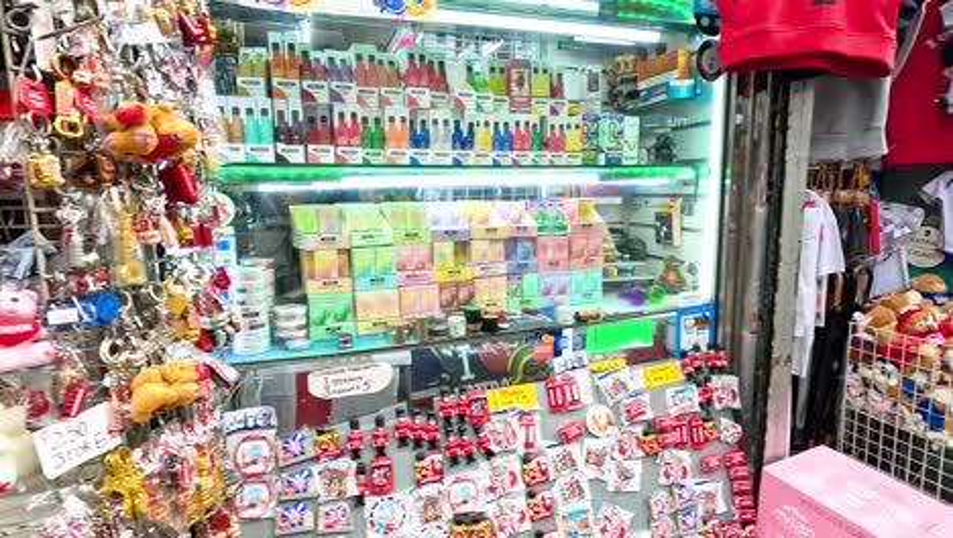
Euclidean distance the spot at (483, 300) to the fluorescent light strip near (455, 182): 0.3 m
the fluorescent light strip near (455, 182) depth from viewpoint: 1.6 m
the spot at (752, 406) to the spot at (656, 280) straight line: 0.4 m
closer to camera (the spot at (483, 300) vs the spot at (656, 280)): the spot at (483, 300)
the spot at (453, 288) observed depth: 1.5 m
